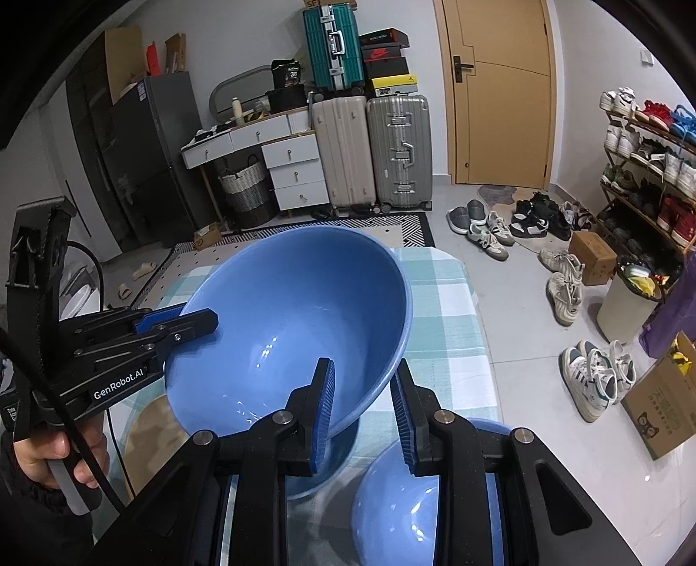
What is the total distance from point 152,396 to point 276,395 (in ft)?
1.308

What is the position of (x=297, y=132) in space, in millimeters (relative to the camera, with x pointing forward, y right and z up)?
(1506, -432, 1132)

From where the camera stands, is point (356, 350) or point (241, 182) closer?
point (356, 350)

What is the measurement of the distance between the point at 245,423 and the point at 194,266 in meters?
1.937

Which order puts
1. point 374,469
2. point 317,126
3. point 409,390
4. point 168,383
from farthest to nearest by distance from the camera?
point 317,126 → point 374,469 → point 168,383 → point 409,390

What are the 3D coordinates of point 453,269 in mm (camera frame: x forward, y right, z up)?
(528, 192, 61)

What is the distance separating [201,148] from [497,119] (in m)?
2.534

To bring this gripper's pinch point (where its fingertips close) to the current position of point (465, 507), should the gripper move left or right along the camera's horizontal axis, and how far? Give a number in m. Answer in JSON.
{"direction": "right", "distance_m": 0.022}

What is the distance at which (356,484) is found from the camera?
263 millimetres

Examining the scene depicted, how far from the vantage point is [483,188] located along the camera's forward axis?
83.56 inches

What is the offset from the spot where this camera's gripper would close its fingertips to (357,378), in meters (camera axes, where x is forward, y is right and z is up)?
(0.042, -0.004, -0.016)

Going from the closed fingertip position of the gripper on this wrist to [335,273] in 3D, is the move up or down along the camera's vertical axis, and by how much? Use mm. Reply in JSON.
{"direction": "up", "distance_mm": 57}

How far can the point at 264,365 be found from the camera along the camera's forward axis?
0.680ft

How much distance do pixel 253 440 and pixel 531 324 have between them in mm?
1218

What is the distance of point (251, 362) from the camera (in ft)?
0.674

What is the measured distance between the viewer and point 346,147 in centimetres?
156.3

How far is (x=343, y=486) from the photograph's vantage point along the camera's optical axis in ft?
0.862

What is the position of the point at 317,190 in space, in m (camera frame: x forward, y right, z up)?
(1.806, -0.319, 0.796)

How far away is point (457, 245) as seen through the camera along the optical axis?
1478 mm

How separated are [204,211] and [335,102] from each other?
4.907 ft

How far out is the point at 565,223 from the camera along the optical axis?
138.0 centimetres

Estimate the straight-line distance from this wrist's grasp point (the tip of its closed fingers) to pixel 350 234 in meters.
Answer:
0.105

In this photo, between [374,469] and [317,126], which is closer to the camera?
[374,469]

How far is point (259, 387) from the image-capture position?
193mm

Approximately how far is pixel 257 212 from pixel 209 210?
59.3 centimetres

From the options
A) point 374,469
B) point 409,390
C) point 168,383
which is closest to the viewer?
point 409,390

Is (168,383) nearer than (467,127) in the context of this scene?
Yes
